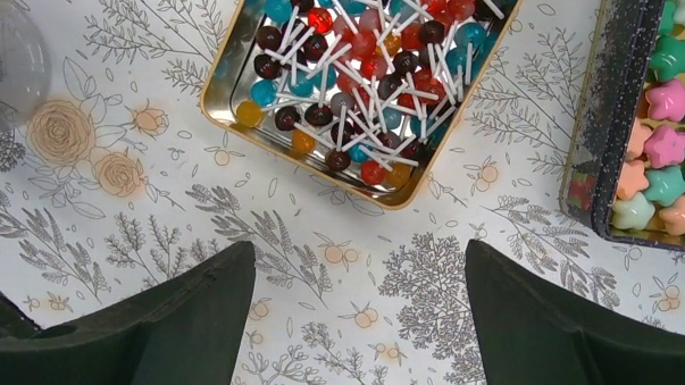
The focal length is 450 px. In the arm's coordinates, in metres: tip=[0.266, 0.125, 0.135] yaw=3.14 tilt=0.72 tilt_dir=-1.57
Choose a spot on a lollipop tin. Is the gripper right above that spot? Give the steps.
Lollipop tin: pixel (372, 18)
Going straight down, the gripper lands at: (363, 197)
Error right in the image: about 0.004 m
Error up in the image: about 0.098 m
Image right, in the arm's axes = (cos(yaw), sin(yaw)) = (cos(3.14), sin(3.14)) = (-1.000, 0.002)
Image up, in the arm's axes = (-sin(yaw), cos(yaw)) = (-0.002, -1.000)
Move = error right * image right + error up * image up = 0.004 * (-1.000, 0.002) + 0.098 * (-0.002, -1.000) = (-0.004, -0.098) m
Goal = tip + move = (0.266, 0.125) + (-0.004, -0.098) = (0.262, 0.027) m
Distance to move = sqrt((-0.004)^2 + (-0.098)^2) = 0.098 m
Lined up (within 0.02 m)? 0.098 >= 0.02, so no
